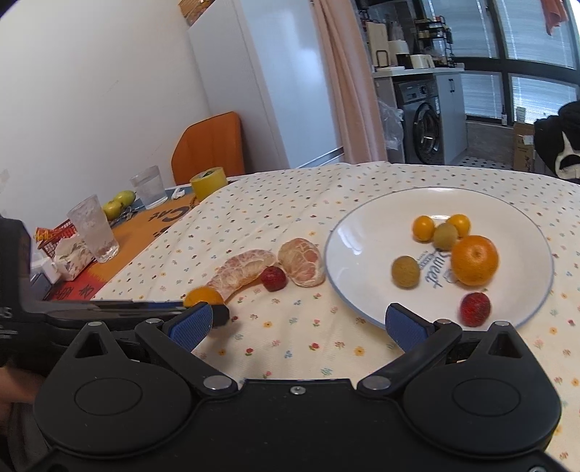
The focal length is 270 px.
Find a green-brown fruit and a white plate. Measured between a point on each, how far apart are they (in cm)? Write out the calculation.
Green-brown fruit: pixel (405, 271), depth ~ 21.0 cm
White plate: pixel (363, 246), depth ~ 26.3 cm
Offset across the image ~ 3.1 cm
Depth offset = 26.3 - 21.0 = 5.3 cm
Total distance = sqrt(offset across the image**2 + depth offset**2) = sqrt(3.1**2 + 5.3**2) = 6.1 cm
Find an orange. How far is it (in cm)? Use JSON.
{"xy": [474, 256], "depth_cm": 18.0}
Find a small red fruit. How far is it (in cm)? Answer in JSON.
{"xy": [476, 305], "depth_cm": 15.8}
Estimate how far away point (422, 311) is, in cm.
19.3
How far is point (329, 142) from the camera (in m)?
1.159
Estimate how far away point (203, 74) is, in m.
1.129
